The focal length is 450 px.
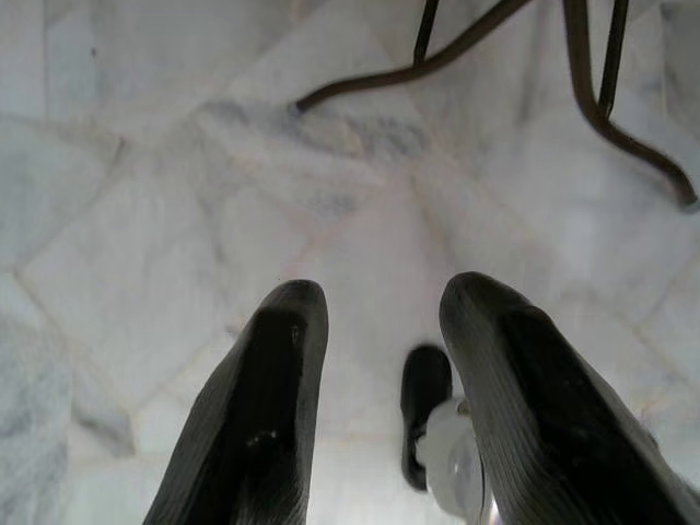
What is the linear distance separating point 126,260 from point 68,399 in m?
0.236

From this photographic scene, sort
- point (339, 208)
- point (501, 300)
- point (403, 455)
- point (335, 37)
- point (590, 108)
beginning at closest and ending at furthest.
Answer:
point (501, 300) → point (590, 108) → point (403, 455) → point (339, 208) → point (335, 37)

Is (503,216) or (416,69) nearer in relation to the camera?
(416,69)

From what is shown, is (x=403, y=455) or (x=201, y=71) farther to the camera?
(x=201, y=71)

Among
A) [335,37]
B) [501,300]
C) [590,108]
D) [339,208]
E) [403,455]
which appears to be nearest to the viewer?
[501,300]

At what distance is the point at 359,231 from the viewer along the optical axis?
711mm

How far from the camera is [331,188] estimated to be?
72.9cm

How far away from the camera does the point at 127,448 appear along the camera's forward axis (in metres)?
0.677

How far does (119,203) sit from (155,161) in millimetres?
96

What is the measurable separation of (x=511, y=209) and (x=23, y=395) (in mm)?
835

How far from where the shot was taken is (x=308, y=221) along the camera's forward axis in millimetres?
720

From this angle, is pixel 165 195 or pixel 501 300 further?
pixel 165 195

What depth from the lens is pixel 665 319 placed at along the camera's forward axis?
2.165 feet

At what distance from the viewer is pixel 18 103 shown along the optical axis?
84.8 cm

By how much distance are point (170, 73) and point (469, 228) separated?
0.619m

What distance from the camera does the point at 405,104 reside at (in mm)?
757

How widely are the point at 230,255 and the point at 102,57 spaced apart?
0.496 m

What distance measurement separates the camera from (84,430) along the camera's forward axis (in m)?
0.687

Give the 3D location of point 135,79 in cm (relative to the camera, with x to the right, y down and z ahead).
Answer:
(-40.8, -33.8, 83.4)

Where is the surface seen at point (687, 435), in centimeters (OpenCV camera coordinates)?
(48.2, 25.5, 62.6)

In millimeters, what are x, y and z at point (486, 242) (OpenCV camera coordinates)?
(213, -25, 696)

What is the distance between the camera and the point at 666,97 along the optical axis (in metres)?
0.758

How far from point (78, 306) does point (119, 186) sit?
0.707 feet
